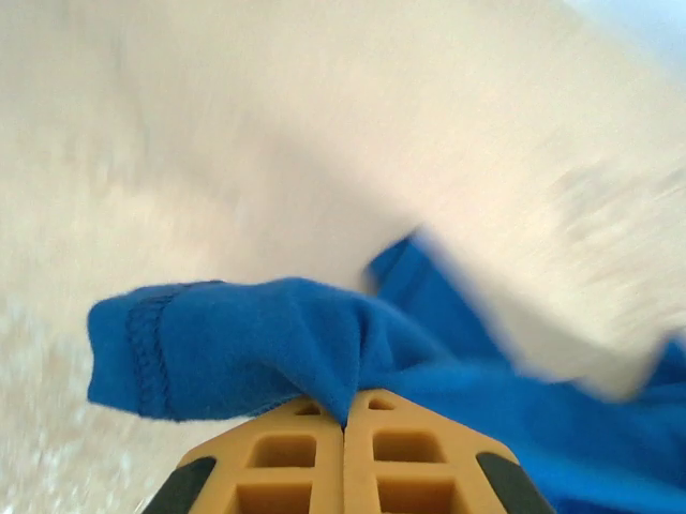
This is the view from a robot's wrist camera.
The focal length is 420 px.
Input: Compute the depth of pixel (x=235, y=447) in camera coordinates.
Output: about 2.6 inches
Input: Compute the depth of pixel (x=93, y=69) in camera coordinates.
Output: about 8.3 inches
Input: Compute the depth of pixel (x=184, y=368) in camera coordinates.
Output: about 3.7 inches
